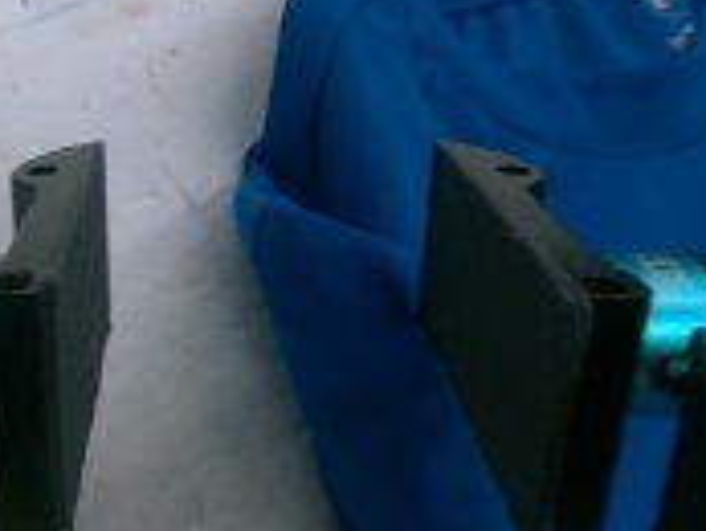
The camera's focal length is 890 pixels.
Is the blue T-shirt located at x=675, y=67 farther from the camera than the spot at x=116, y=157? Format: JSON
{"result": true}
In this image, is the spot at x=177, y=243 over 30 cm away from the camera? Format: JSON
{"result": false}
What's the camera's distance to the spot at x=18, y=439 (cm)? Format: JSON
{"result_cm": 7.5}
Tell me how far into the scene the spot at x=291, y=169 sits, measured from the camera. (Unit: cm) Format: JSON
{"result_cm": 13.4}
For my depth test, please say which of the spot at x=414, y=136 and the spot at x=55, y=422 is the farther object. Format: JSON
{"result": "spot at x=414, y=136"}
